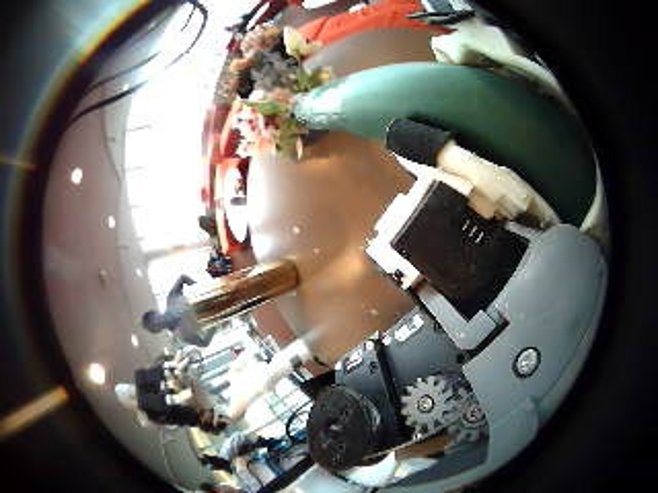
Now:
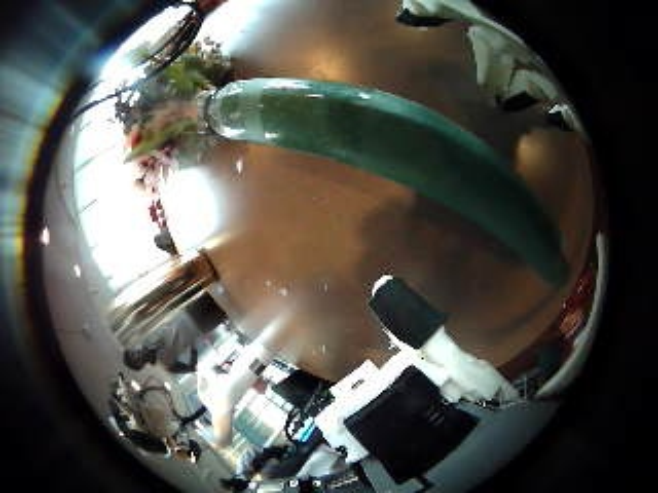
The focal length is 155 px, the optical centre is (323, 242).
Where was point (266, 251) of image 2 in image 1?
[376, 288]
